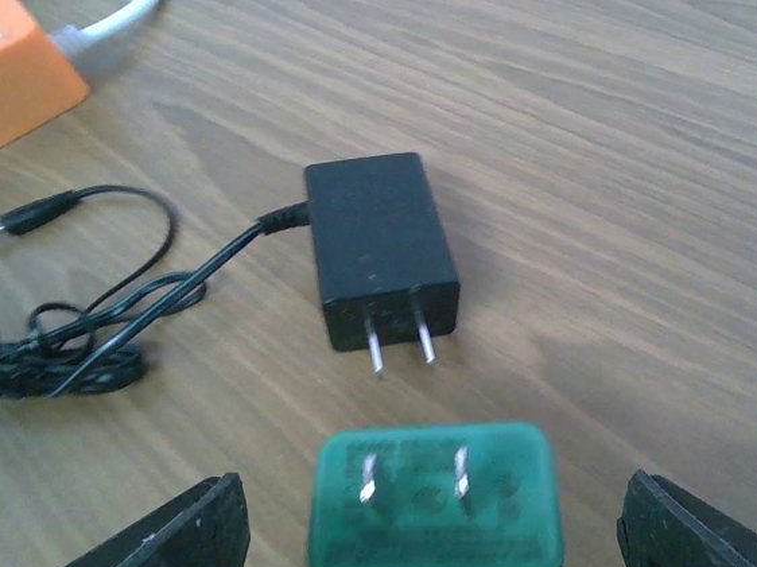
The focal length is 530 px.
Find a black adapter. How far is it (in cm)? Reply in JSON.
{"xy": [380, 256], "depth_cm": 13.0}
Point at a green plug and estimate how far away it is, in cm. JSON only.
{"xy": [434, 509], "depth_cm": 8.3}
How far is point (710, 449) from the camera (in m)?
0.126
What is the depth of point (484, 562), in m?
0.079
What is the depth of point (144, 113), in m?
0.219
